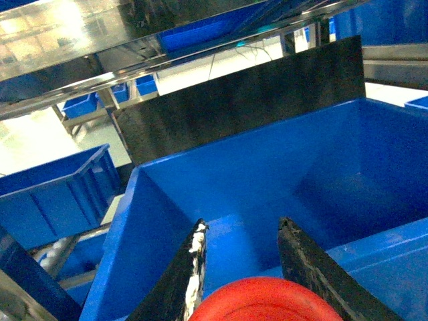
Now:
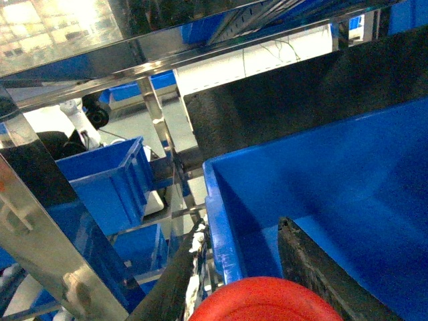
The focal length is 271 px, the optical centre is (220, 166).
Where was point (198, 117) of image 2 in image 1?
[127, 128]
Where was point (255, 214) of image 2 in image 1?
[187, 212]
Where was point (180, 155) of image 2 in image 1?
hidden
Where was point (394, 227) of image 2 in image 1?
[303, 221]
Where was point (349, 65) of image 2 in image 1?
[258, 80]
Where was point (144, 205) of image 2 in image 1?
[106, 208]
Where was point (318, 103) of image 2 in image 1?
[234, 114]
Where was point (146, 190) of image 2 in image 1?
[110, 194]
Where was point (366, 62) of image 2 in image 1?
[273, 77]
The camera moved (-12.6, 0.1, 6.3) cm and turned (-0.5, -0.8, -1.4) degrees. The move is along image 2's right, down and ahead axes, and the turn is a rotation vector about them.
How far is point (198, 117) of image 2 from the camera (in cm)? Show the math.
In image 1: (127, 128)
Lens distortion: small
Without the rotation = (127, 128) rotated by (0.5, 0.8, 1.4) degrees = (132, 124)
Shift in x = 132 - 198 = -66 px
Pixels from centre = 132 - 220 = -88 px
Depth = (focal length * move right - pixels from centre * move ahead) / shift = (271 * (-12.6) - (-88) * 6.3) / (-66) = (-3414.6 - (-554.4)) / (-66) = -2860.2 / (-66) = 43.3 cm
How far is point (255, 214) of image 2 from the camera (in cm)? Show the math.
In image 1: (187, 212)
Lens distortion: small
Without the rotation = (187, 212) rotated by (0.5, 0.8, 1.4) degrees = (190, 209)
Shift in x = 190 - 255 = -65 px
Pixels from centre = 190 - 220 = -30 px
Depth = (focal length * move right - pixels from centre * move ahead) / shift = (271 * (-12.6) - (-30) * 6.3) / (-65) = (-3414.6 - (-189)) / (-65) = -3225.6 / (-65) = 49.6 cm
